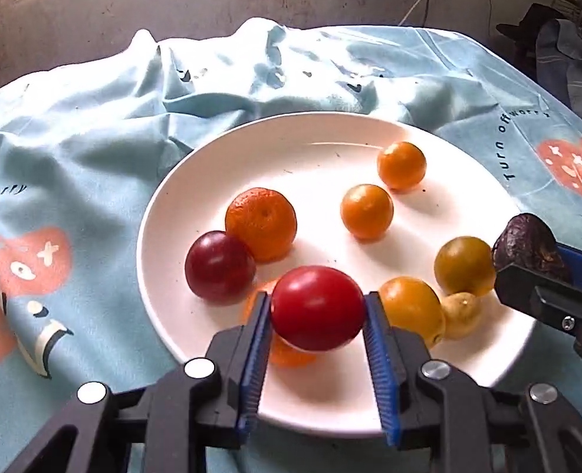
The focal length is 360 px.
I'd like the distance from the camera to the plate at <316, 141>.
[1] 0.465 metres
[2] 0.294 metres
2
What distance is there between the plate at <316, 141> and the plum at <219, 267>?
[1] 0.097 metres
[2] 0.154 metres
[3] 0.061 metres
[4] 0.039 metres
2
how far the surface at <145, 94> from the surface at <562, 160>
[1] 3.959 metres
[2] 0.473 metres
[3] 1.950 metres
[4] 0.960 metres
2
